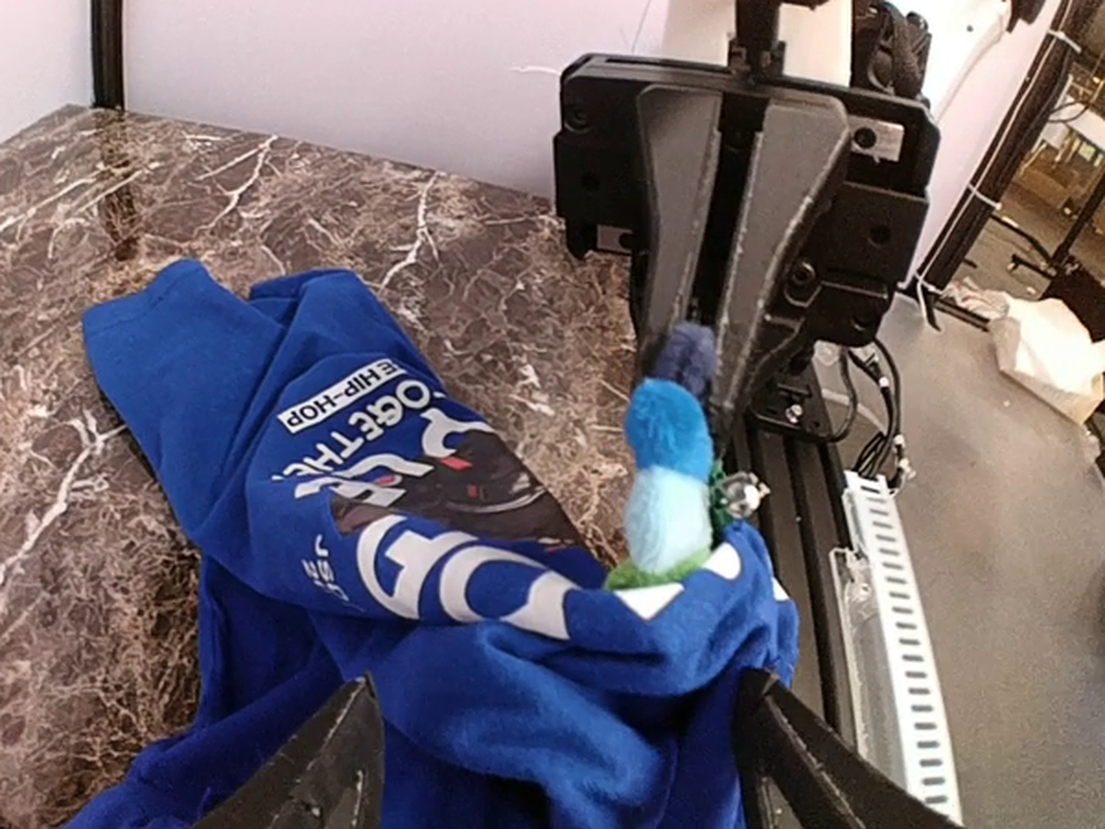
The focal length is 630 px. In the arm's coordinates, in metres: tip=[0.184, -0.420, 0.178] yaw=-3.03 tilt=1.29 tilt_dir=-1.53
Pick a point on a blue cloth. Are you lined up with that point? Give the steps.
Blue cloth: pixel (302, 385)
Going straight down, the gripper lands at: (547, 718)
Offset right in the image ~ -0.086 m
Offset up in the image ~ 0.172 m
Image right, in the arm's axes = (cos(yaw), sin(yaw)) = (cos(-3.03), sin(-3.03)) = (-0.994, -0.111)
Image up, in the arm's axes = (-sin(yaw), cos(yaw)) = (0.111, -0.994)
Move = offset right * image right + offset up * image up = -0.086 * (-0.994, -0.111) + 0.172 * (0.111, -0.994) = (0.105, -0.161) m
New position = tip + move = (0.184, -0.420) + (0.105, -0.161) = (0.289, -0.581) m
Length of the move = sqrt(0.105**2 + (-0.161)**2) = 0.192 m
Lined up (within 0.02 m)? 0.192 >= 0.02, so no
